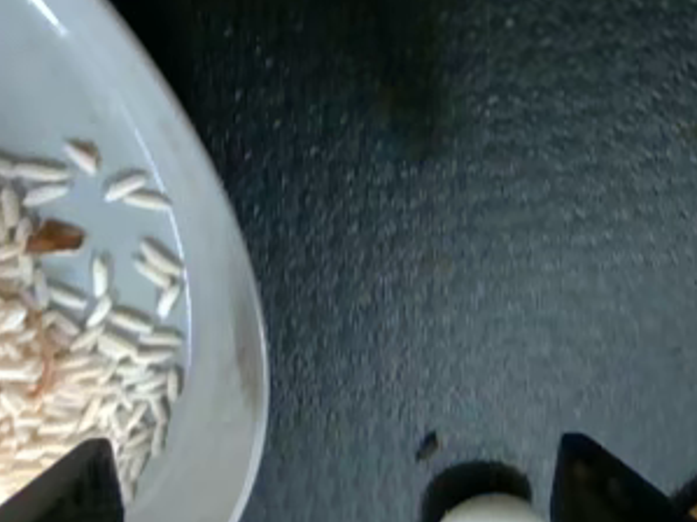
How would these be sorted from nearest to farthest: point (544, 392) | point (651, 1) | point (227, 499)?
point (651, 1), point (227, 499), point (544, 392)

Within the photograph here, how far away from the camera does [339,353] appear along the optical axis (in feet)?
0.43

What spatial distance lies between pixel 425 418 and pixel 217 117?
0.07m

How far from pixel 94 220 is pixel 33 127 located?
0.052ft

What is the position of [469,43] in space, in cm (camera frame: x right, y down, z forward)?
(1.6, -3.0, 10.1)

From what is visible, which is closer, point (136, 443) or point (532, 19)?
point (532, 19)

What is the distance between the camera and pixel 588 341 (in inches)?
5.23

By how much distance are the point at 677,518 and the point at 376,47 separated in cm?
6.5

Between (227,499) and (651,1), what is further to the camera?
(227,499)

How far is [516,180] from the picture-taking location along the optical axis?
113mm

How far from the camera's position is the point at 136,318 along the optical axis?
0.12m

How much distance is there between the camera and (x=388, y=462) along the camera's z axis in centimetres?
14.7

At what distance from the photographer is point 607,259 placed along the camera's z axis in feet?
0.40

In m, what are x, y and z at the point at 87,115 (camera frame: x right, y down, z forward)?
(-0.034, -0.019, 0.098)

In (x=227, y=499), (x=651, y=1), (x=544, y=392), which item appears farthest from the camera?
(x=544, y=392)

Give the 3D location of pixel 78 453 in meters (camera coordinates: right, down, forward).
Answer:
(-0.031, 0.022, 0.088)

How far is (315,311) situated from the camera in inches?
4.93

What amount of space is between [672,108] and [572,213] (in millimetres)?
21

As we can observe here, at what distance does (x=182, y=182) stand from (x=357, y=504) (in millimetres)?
84

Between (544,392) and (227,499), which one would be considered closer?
(227,499)

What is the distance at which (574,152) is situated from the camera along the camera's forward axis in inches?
4.39

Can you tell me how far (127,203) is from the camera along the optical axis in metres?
0.11
